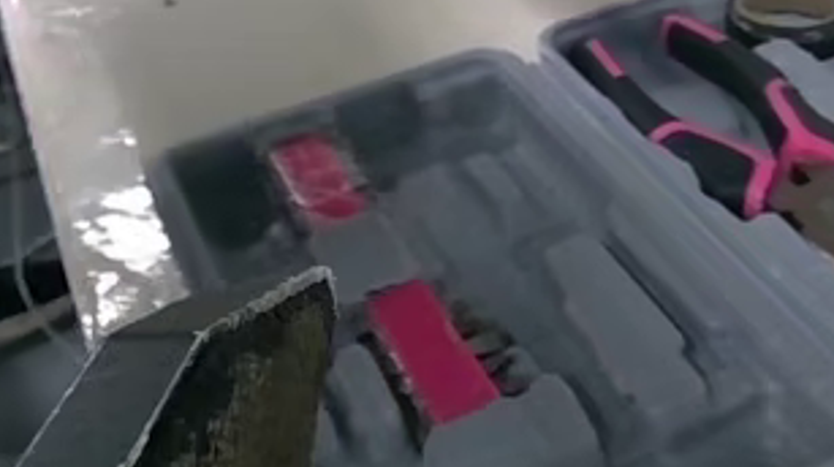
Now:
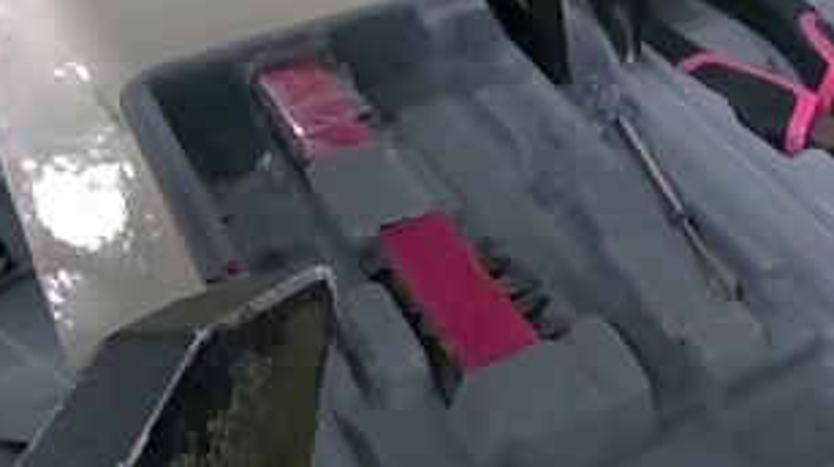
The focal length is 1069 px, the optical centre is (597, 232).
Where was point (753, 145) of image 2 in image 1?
[710, 210]
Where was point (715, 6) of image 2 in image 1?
[696, 71]
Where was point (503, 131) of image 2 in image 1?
[491, 197]
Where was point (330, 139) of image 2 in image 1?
[328, 211]
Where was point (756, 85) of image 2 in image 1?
[720, 152]
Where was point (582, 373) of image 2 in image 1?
[536, 427]
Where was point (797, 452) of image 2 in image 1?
out of view
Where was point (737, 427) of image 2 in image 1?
out of view
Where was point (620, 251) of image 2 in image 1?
[584, 311]
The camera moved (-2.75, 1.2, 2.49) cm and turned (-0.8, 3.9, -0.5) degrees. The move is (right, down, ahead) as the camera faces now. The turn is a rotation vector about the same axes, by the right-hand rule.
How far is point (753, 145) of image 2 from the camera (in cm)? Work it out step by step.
Match in image 1: (710, 210)
Lens distortion: small
With the camera's turn undone = (710, 210) rotated by (0.8, -3.9, 0.5) degrees = (637, 196)
Disparity in x = 637 − 753 = -116 px
Pixels from centre = 637 − 597 = 40 px
Depth = (focal length × move right − pixels from centre × move ahead) / disparity = (1069 × (-2.75) − 40 × 2.49) / (-116) = (-2939.75 − 99.6) / (-116) = -3039.35 / (-116) = 26.2 cm
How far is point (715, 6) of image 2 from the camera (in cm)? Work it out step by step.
Match in image 1: (696, 71)
Lens distortion: small
With the camera's turn undone = (696, 71) rotated by (0.8, -3.9, 0.5) degrees = (625, 57)
Disparity in x = 625 − 715 = -90 px
Pixels from centre = 625 − 597 = 28 px
Depth = (focal length × move right − pixels from centre × move ahead) / disparity = (1069 × (-2.75) − 28 × 2.49) / (-90) = (-2939.75 − 69.72) / (-90) = -3009.47 / (-90) = 33.4 cm
